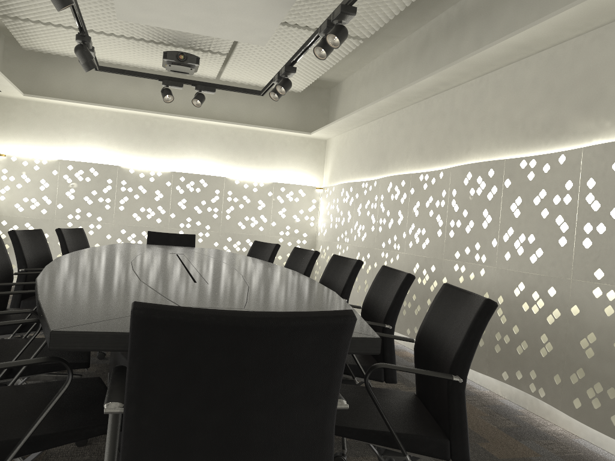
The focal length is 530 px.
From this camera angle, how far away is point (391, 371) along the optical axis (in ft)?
6.99

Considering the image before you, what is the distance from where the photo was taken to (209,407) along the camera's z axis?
0.97m

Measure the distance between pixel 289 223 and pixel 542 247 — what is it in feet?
13.1

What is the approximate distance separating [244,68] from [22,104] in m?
2.45

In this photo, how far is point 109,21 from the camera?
4477 millimetres

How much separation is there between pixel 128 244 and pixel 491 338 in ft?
8.83

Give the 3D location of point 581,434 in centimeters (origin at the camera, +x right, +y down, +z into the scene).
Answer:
(132, 99, 257)

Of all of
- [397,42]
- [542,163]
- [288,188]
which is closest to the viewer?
[542,163]

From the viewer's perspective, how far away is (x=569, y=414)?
256 centimetres

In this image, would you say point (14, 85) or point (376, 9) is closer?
point (376, 9)

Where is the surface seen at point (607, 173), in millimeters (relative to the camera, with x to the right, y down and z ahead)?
(1379, -261, 2448)

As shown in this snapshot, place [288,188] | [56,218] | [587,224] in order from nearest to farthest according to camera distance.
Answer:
[587,224], [56,218], [288,188]

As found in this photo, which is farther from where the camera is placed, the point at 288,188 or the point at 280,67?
the point at 288,188

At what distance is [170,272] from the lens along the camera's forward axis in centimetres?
237

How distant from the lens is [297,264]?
3.69 m

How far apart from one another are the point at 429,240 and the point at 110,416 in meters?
3.09

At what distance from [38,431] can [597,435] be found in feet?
7.83

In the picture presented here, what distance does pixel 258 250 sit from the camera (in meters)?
4.37

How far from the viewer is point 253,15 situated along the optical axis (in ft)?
10.6

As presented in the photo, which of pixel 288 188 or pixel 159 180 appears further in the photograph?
pixel 288 188

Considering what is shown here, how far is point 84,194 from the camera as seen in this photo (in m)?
5.84

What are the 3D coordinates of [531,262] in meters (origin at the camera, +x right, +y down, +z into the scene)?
(1.21, 0.17, 2.87)

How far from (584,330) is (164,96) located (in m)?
3.63
